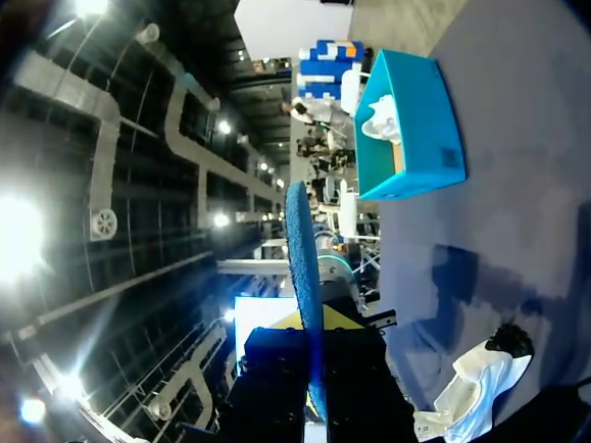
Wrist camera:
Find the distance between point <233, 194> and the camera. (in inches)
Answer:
285.0 in or so.
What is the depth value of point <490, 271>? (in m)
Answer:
0.241 m or so.
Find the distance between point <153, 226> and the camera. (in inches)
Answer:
Point <153, 226> sits about 165.3 in away.
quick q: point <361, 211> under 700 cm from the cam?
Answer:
yes
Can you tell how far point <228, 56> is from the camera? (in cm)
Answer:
The camera is 492.1 cm from point <228, 56>.
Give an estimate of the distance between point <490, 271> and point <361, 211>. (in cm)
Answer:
roughly 349.5 cm
